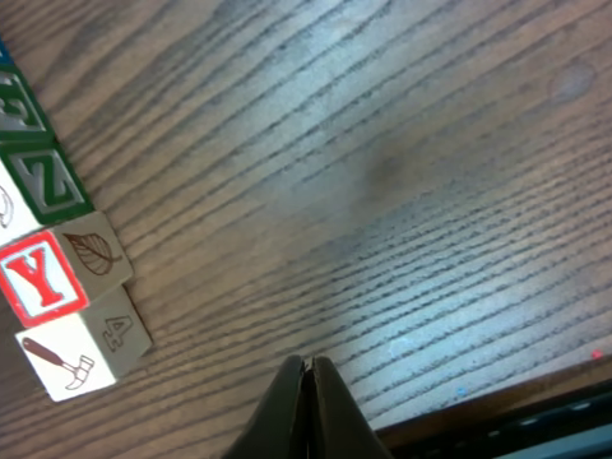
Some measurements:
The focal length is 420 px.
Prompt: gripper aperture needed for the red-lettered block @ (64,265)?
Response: Approximately 3.0 centimeters.

